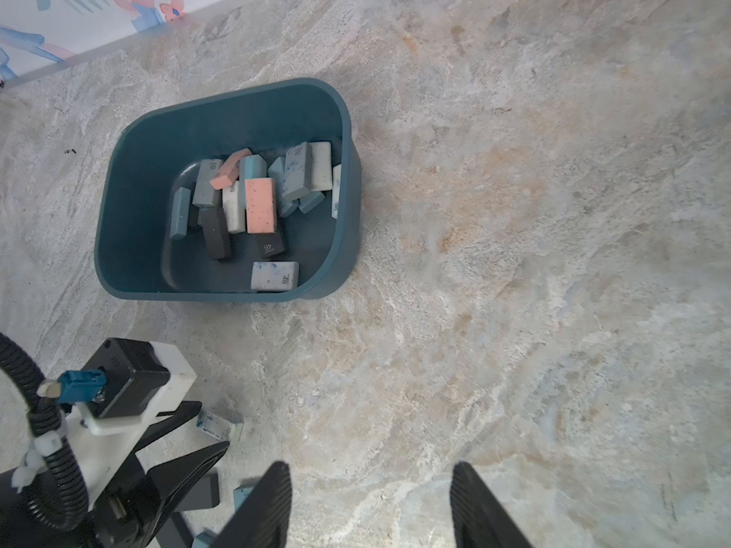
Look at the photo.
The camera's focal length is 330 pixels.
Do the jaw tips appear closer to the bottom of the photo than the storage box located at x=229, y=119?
Yes.

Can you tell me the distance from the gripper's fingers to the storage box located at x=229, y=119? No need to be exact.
31 centimeters, roughly.

